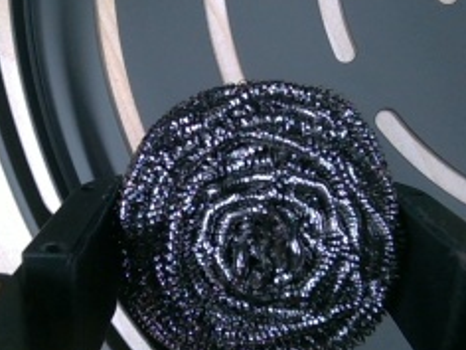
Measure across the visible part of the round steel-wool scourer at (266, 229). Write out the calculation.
Actual span ≈ 4.6 cm
Edge pixels: (124, 236), (396, 224)
Apparent span = √((396 − 124)² + (236 − 224)²) = 272 px
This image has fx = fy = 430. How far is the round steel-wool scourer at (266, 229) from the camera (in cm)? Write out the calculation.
Depth = focal length × actual span / apparent span = 430 × 4.6 / 272 = 7.3 cm
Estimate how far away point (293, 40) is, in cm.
15.4
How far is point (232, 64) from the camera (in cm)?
15.5
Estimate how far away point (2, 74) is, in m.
0.161
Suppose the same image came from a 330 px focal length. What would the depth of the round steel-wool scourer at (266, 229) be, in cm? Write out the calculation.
Depth = focal length × actual span / apparent span = 330 × 4.6 / 272 = 5.6 cm
